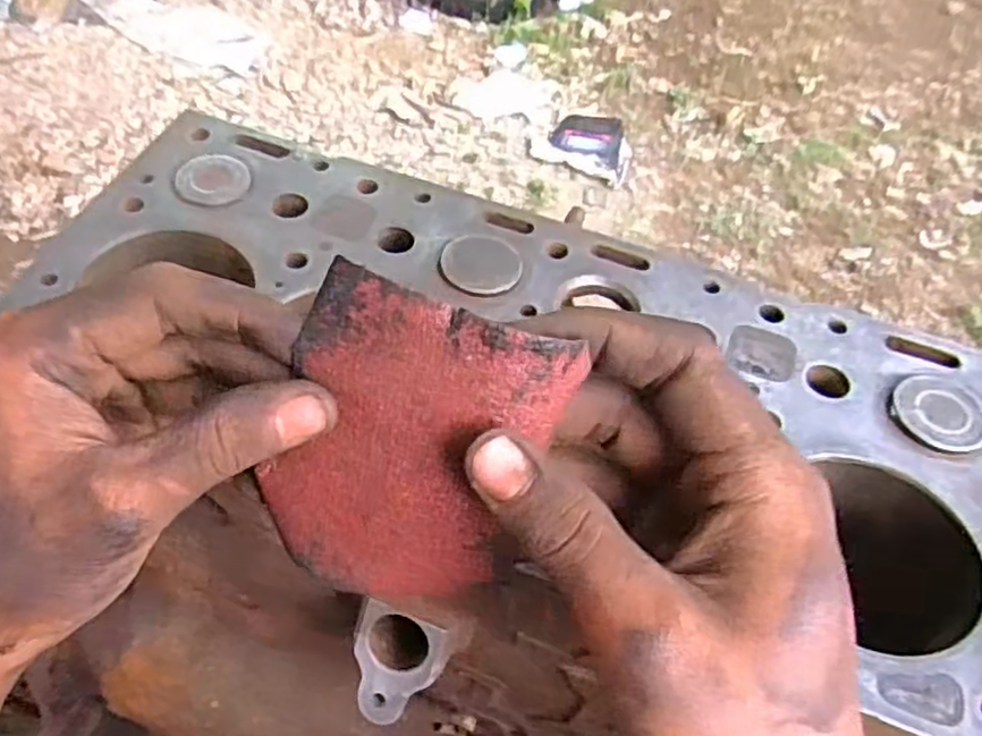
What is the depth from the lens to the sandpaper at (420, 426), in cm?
21.6
